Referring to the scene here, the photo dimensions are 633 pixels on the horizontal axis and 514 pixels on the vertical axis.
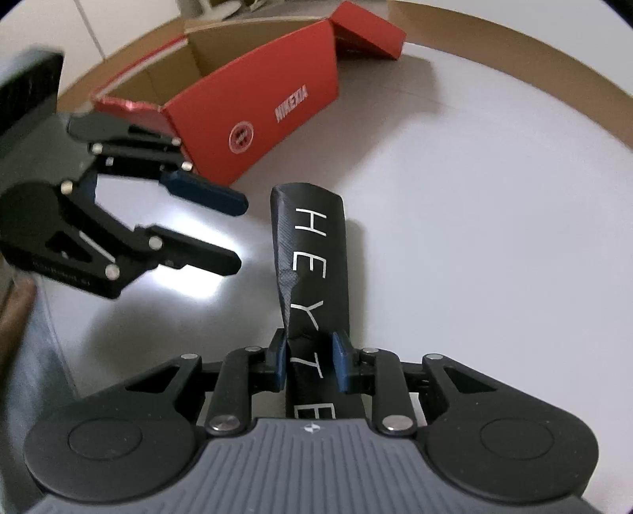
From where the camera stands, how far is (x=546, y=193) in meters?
0.22

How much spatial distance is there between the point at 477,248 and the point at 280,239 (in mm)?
160

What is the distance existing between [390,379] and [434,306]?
0.14m

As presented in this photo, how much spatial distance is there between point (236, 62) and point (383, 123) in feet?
0.56

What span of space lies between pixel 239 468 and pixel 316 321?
8.5 centimetres

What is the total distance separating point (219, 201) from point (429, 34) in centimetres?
49.7

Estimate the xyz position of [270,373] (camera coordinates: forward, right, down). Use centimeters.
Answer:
(8.2, -1.2, 3.3)

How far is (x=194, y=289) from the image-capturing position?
22.3 centimetres

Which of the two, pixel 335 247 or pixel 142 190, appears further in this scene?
pixel 142 190

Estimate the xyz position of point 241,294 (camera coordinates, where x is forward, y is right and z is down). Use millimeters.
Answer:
(215, -52, 25)

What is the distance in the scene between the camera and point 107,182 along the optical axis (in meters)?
0.33

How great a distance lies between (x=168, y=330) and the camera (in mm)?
208

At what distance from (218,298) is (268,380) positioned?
14.6 centimetres

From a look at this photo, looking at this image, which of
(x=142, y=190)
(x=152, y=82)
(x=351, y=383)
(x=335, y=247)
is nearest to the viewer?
(x=351, y=383)

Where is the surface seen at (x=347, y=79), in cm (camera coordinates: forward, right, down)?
(35.0, 5.0, -25.3)

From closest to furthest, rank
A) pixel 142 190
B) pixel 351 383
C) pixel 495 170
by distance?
pixel 351 383 < pixel 495 170 < pixel 142 190

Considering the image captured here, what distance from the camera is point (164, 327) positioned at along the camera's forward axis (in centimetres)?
21.0

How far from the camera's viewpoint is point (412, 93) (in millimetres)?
317

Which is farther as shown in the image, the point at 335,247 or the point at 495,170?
the point at 495,170

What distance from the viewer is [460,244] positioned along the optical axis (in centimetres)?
21.0

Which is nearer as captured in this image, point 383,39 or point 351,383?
point 351,383

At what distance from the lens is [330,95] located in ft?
1.03

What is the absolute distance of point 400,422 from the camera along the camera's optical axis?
0.05m
